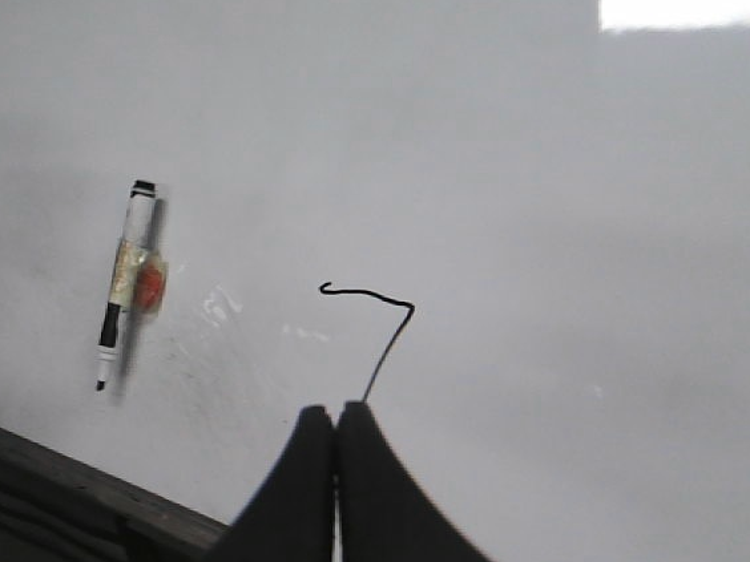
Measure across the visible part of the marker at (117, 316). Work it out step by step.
True size ≈ 13.5 cm
Edge pixels: (101, 389), (148, 182)
Size in the image = √((148 - 101)² + (389 - 182)²) = 212 px
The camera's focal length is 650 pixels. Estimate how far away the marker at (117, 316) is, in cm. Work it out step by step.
Depth = focal length · true size / size in the image = 650 · 13.5 / 212 = 41.4 cm
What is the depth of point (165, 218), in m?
0.436
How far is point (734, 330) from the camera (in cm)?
27.7
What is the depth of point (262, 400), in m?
0.384
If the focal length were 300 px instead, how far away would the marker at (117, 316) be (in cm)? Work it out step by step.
Depth = focal length · true size / size in the image = 300 · 13.5 / 212 = 19.1 cm
